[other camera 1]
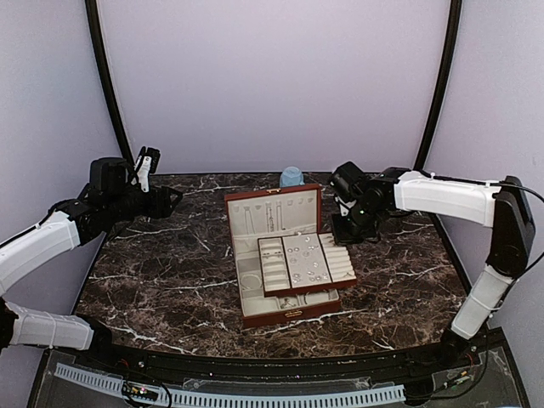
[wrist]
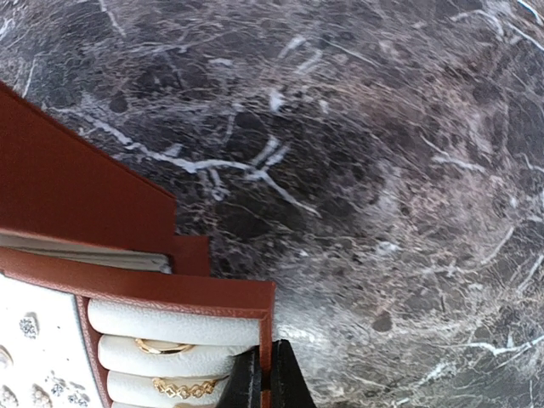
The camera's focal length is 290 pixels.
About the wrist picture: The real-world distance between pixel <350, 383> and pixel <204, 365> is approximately 16.5 cm.
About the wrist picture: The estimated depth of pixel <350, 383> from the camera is 19.0 cm.
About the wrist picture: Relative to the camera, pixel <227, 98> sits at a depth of 18.1 cm.
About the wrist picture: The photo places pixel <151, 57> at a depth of 18.2 cm.
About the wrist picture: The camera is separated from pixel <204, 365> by 8.1 cm.
